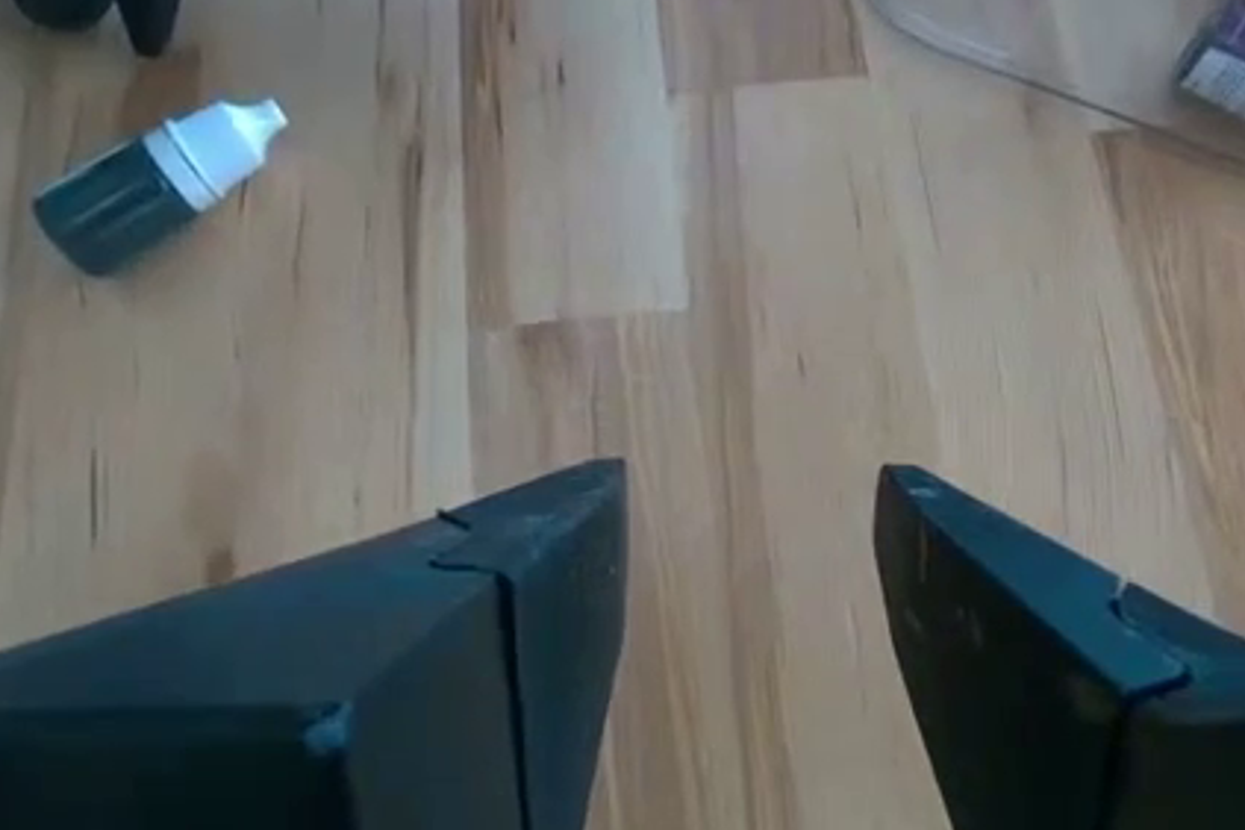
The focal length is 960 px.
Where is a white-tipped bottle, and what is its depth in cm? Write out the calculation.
Location: (116, 207)
Edge pixels: (56, 245), (279, 106)
Span in the image = sqrt((279 - 56)^2 + (245 - 106)^2) = 263 px
Actual span: about 4.9 cm
Depth = focal length * actual span / span in the image = 960 * 4.9 / 263 = 17.9 cm
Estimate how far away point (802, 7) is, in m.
0.212
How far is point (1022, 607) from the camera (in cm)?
7.1
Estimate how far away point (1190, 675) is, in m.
0.060
